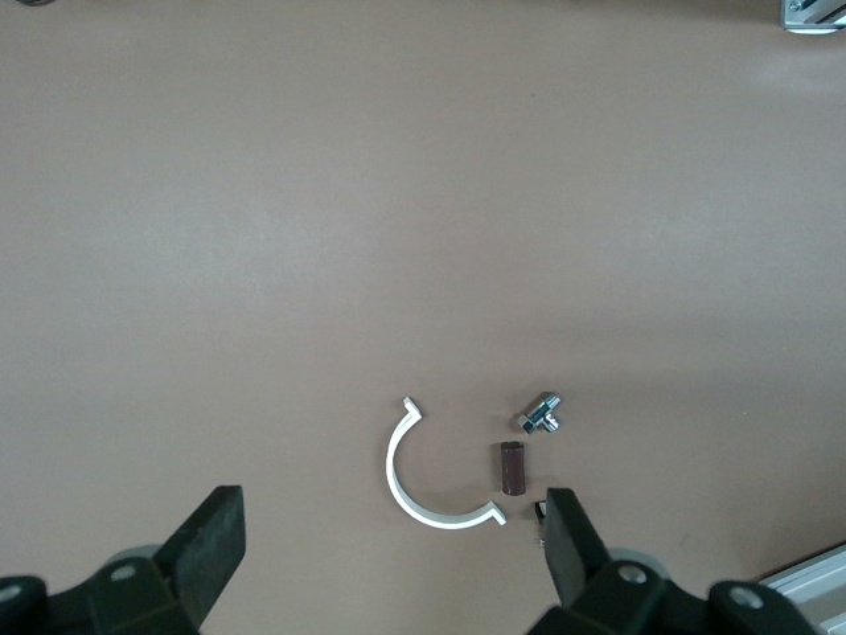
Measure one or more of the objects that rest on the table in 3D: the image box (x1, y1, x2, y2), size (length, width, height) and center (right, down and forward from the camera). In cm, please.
dark brown cylinder: [501, 442, 526, 496]; [6.2, 2.6, 2.2]; [11.4, 19.0, 64.7] cm

